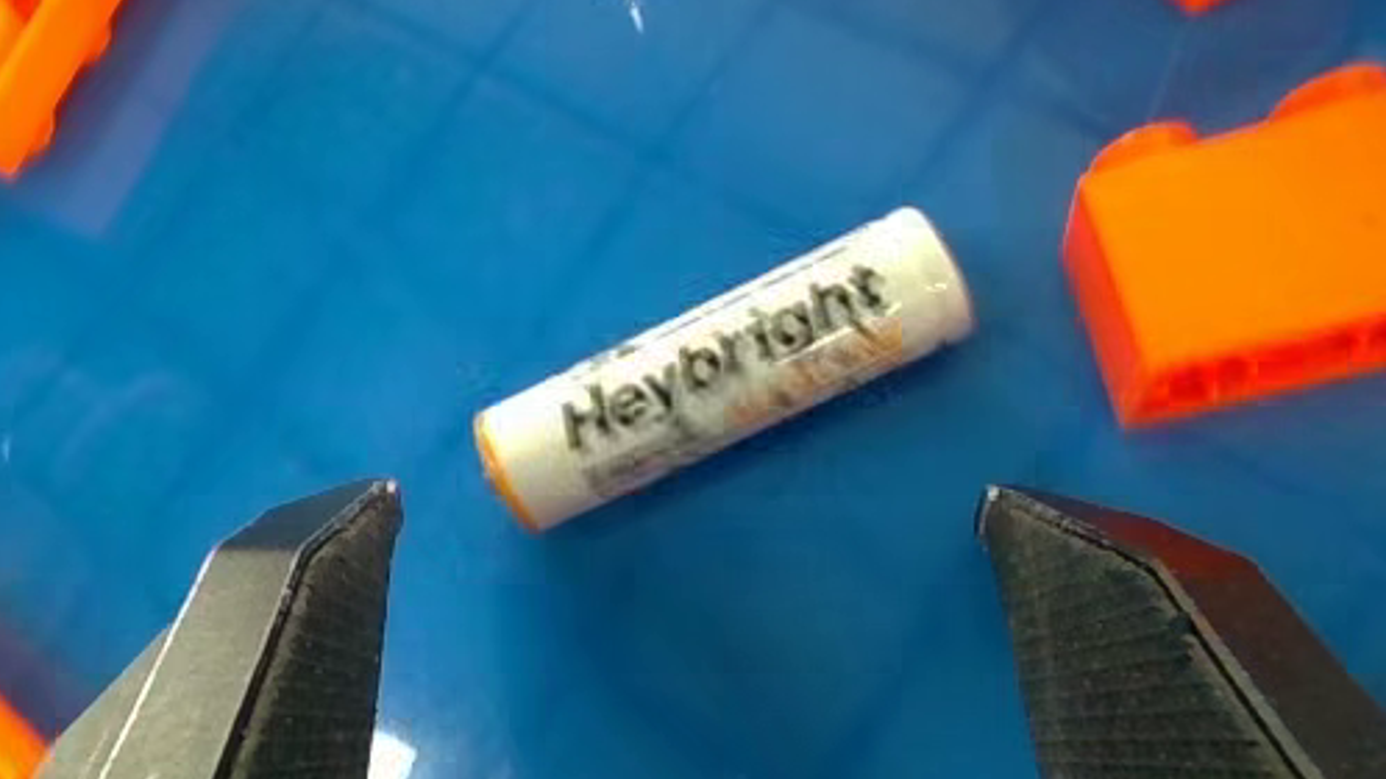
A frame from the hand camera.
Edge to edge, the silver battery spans 1.4 cm.
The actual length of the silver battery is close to 4.9 cm.
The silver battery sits 10.7 cm from the camera.
